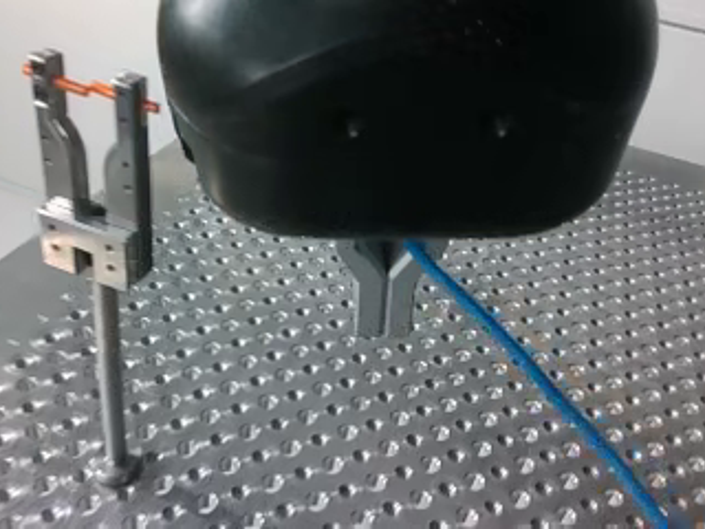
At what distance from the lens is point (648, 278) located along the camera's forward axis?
46.3 cm

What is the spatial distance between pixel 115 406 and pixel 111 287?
0.056 meters

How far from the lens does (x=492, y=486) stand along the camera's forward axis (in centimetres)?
29.8

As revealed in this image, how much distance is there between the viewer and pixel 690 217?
547 mm

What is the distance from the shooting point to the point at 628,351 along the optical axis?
1.291 ft

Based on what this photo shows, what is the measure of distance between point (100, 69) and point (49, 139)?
127.1cm

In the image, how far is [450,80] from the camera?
7.8 cm

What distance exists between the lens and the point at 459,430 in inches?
12.62

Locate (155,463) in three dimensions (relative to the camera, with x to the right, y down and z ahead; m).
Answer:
(-0.083, 0.084, 0.277)

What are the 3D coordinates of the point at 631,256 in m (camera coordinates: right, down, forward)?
(0.196, -0.005, 0.481)

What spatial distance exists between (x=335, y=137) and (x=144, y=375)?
0.854 ft

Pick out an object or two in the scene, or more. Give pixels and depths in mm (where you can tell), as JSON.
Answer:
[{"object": "blue cable", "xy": [529, 362]}, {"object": "clip post", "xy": [93, 232], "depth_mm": 194}]

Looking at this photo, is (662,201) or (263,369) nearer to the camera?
(263,369)

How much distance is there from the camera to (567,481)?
1.023 feet

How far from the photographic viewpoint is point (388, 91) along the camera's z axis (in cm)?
7.8

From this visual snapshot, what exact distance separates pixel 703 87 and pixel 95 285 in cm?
99.9

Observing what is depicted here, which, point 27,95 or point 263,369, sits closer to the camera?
point 263,369

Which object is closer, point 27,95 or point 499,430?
point 499,430
